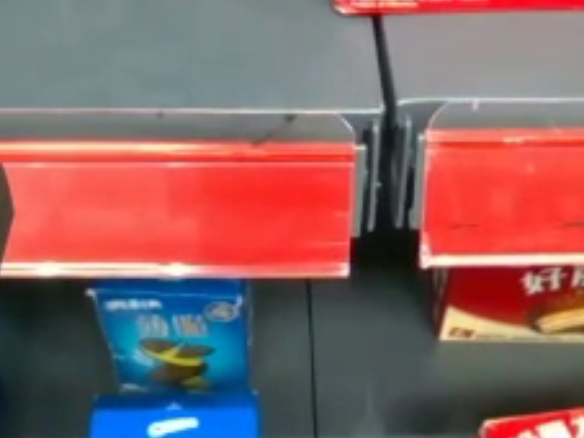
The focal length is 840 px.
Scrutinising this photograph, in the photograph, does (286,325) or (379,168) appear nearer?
(379,168)

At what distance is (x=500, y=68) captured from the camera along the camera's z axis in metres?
0.244

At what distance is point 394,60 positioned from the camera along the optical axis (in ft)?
0.807

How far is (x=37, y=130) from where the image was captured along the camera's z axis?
0.777 feet

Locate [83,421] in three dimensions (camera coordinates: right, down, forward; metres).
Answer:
(-0.147, 0.143, 0.590)

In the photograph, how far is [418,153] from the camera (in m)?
0.238

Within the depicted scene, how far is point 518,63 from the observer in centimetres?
24.6

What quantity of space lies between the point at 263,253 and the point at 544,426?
30.7cm

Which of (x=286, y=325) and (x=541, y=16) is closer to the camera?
(x=541, y=16)

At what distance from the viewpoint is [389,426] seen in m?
0.599

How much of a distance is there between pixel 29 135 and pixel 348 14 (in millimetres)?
103

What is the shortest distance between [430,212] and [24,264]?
0.121 meters

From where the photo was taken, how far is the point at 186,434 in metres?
0.475

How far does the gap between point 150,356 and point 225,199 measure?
34.2 cm

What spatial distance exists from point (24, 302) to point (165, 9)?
0.434 metres

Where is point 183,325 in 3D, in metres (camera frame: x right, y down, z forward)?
(-0.070, 0.069, 0.541)

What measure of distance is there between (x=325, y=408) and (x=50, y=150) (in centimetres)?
41.6

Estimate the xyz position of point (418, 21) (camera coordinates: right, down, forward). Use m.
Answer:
(0.038, -0.060, 0.258)

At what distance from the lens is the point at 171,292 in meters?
0.520

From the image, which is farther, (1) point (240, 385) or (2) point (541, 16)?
(1) point (240, 385)

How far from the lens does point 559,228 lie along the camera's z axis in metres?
0.249
